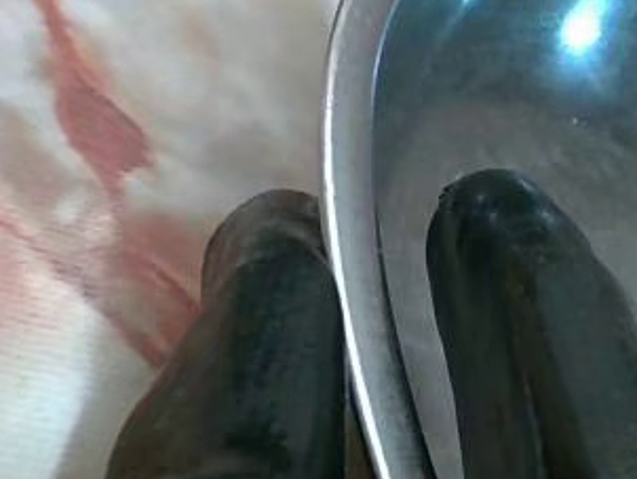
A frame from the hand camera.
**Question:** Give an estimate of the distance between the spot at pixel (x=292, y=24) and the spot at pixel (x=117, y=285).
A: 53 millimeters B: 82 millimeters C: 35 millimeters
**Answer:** B

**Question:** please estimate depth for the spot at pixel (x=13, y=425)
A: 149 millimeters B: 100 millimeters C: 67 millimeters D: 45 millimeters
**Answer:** B

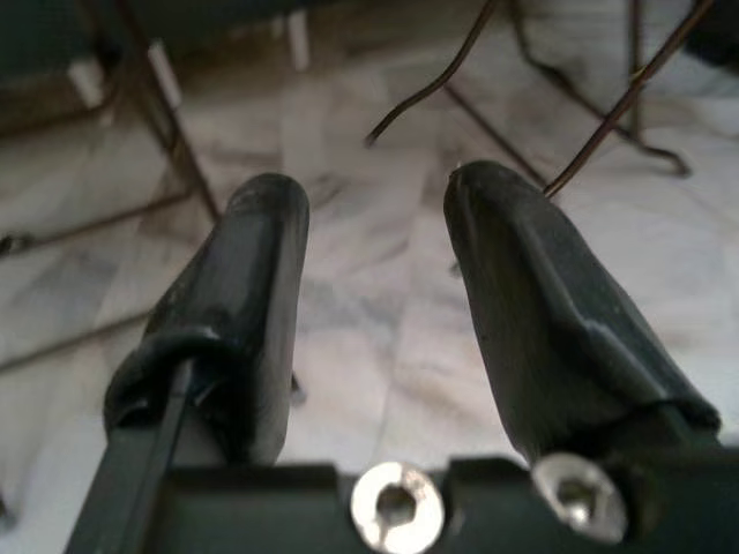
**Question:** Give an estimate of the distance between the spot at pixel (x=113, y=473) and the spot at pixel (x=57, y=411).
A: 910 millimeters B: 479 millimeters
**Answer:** A

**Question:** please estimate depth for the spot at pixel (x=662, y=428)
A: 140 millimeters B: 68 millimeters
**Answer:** B

